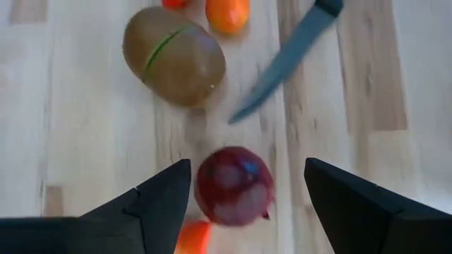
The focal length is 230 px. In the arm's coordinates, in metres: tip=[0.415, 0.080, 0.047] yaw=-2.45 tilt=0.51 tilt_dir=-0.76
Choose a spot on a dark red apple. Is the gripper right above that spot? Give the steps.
Dark red apple: pixel (234, 187)
Where the gripper would land: (252, 166)
Error right in the image ≈ -0.010 m
Error up in the image ≈ -0.012 m
Image right, in the arm's axes = (cos(yaw), sin(yaw)) = (cos(-2.45), sin(-2.45)) = (-0.770, -0.638)
Image up, in the arm's axes = (-sin(yaw), cos(yaw)) = (0.638, -0.770)
Move = error right × image right + error up × image up = -0.010 × (-0.770, -0.638) + (-0.012) × (0.638, -0.770) = (0.000, 0.016) m
New position = tip + move = (0.415, 0.080) + (0.000, 0.016) = (0.415, 0.096) m
Length of the move = √(0.000² + 0.016²) = 0.016 m
Lined up (within 0.02 m)? 0.016 < 0.02, so yes
